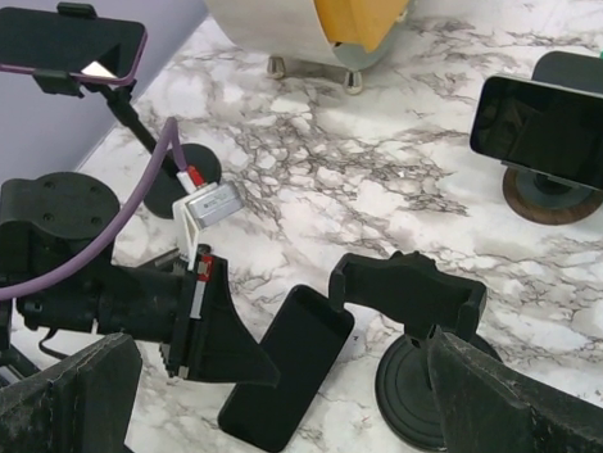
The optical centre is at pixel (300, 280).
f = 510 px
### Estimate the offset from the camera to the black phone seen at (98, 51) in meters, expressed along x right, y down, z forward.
(-0.182, -0.206, 0.449)

